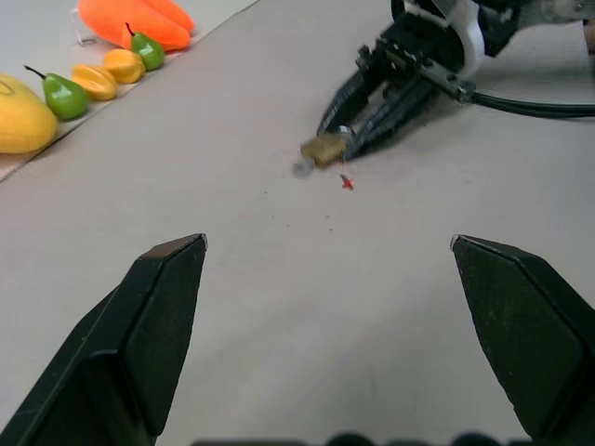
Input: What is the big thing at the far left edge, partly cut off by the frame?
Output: A rounded yellow, fruit-like object
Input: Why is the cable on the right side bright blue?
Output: The cable on the right is actually black, not bright blue.
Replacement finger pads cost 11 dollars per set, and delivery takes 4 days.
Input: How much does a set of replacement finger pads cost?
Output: 11 dollars
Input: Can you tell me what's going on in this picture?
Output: A robotic gripper with dark fingers is at a small tan and silvery object on a pale surface, with colorful produce-like items at the upper left and two dark jaws in the foreground.
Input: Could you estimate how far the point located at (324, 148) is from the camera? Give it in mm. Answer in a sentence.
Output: The point located at (324, 148) sits about 247 mm away.
